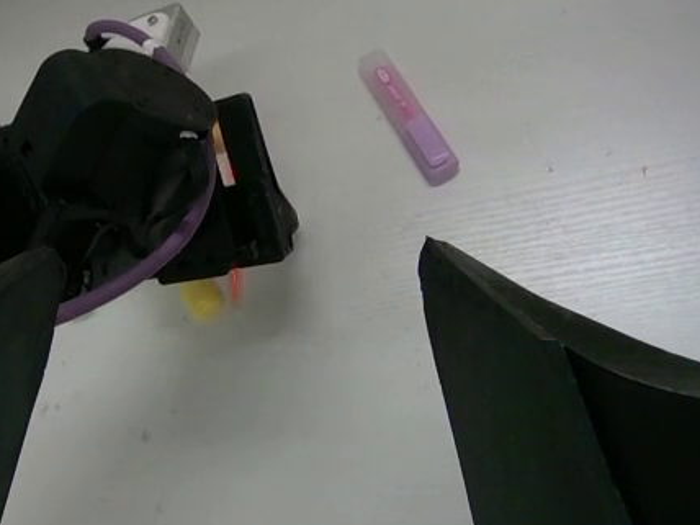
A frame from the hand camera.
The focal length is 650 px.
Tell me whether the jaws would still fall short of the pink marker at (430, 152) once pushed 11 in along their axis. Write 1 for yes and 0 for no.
0
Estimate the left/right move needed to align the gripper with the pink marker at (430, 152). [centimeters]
right by 12.1
